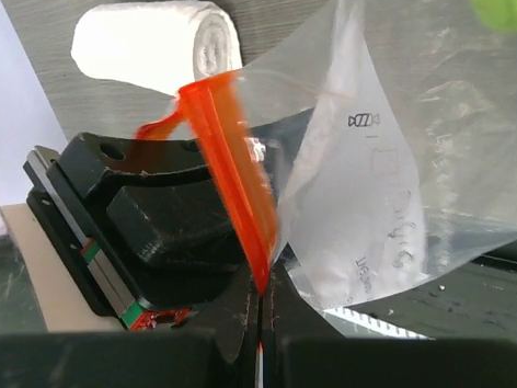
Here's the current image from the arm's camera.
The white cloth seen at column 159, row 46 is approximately 78 mm in width.
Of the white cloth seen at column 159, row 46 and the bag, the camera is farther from the white cloth.
